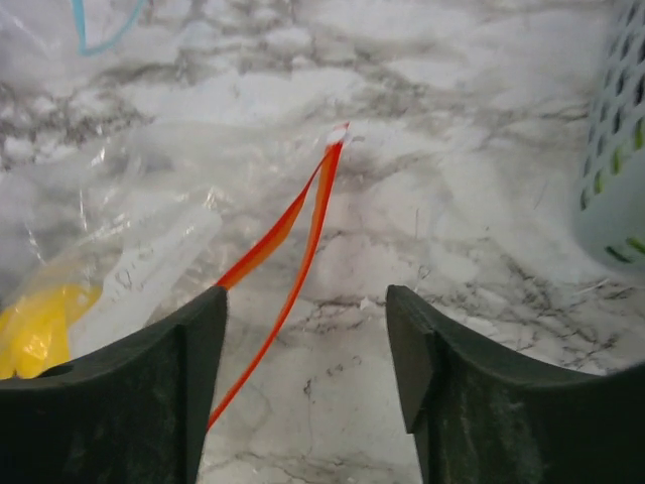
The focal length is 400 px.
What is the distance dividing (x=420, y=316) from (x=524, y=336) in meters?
0.166

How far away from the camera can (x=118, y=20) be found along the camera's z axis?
1.257 ft

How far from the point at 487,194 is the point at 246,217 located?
0.172 m

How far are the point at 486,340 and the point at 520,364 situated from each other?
18mm

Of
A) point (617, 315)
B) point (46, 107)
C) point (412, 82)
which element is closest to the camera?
point (617, 315)

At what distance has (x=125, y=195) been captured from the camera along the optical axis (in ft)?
1.062

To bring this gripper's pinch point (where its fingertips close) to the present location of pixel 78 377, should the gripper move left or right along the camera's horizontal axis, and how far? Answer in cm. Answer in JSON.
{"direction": "left", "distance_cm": 3.6}

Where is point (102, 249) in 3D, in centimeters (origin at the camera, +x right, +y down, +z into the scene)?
(-17.7, 0.5, 31.4)

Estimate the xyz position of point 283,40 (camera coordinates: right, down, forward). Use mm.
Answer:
(-35, -174, 338)

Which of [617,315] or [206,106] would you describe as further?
[206,106]

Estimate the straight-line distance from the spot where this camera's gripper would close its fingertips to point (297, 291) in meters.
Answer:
0.127

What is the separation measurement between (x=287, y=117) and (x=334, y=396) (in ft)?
0.691

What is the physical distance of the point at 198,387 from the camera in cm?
11.2

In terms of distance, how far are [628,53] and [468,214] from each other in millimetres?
117

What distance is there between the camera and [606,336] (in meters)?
0.232

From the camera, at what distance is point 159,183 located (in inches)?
12.64

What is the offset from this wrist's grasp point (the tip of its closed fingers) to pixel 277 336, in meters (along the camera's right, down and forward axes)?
(-0.025, 0.044, 0.119)

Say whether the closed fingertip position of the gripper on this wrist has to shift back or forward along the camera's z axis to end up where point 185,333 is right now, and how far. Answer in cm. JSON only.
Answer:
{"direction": "back", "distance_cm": 4.7}

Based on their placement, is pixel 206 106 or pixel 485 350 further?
pixel 206 106

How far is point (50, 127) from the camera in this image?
0.360 m

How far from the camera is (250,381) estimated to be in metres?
0.263

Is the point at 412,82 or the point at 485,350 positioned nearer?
the point at 485,350

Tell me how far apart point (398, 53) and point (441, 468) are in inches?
11.98

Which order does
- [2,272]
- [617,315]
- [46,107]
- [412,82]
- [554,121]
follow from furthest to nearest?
[46,107]
[2,272]
[412,82]
[554,121]
[617,315]

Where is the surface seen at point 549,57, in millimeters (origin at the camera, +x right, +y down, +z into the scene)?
(166, -137, 288)

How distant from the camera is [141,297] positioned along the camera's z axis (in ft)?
0.969

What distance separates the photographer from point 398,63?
311 millimetres
